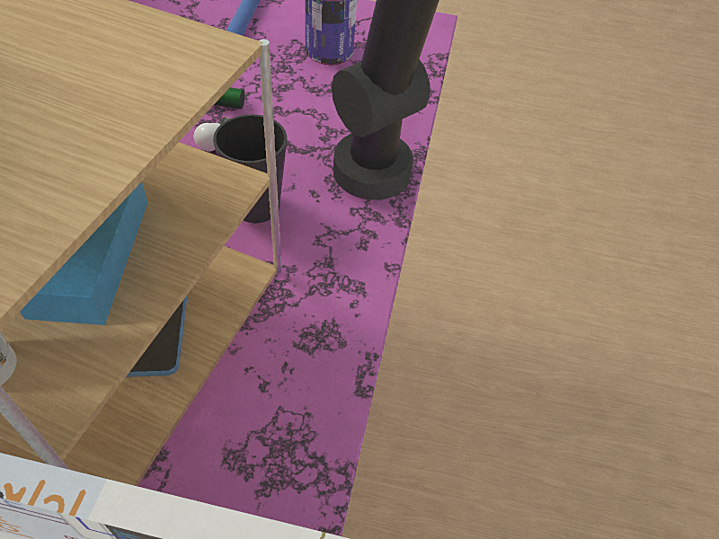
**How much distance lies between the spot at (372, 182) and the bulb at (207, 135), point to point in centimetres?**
22.0cm

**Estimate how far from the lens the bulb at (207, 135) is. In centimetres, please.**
79.9cm

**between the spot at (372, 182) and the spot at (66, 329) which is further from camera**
The spot at (372, 182)

